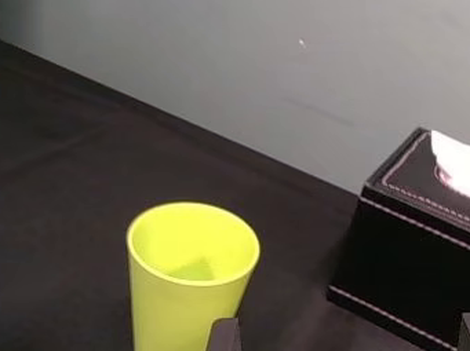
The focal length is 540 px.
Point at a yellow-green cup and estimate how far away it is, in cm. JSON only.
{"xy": [195, 252], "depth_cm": 29.9}
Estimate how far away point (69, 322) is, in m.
0.30
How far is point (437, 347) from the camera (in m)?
0.35
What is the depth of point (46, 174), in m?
0.42
